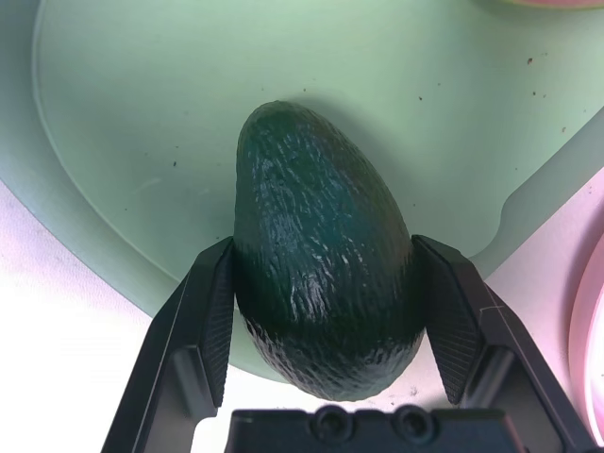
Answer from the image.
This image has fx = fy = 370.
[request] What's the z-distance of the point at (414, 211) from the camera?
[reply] 5.7 in
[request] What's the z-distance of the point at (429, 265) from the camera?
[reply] 4.2 in
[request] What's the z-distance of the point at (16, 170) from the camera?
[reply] 5.1 in
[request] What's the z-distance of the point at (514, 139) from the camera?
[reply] 5.7 in
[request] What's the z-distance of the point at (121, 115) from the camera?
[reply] 5.1 in
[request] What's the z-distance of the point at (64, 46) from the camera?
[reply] 4.8 in
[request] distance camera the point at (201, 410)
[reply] 3.4 in
